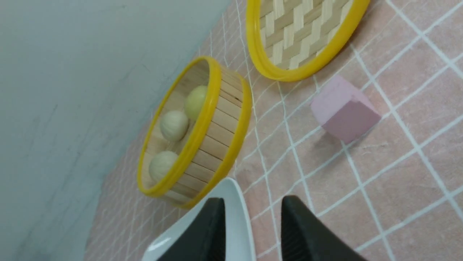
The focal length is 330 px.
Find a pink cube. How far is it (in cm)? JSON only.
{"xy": [346, 114], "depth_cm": 25.5}
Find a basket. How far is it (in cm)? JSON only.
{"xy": [208, 148], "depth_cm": 41.9}
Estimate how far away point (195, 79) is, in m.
0.578
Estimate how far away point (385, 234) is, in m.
0.221
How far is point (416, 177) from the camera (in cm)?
22.0
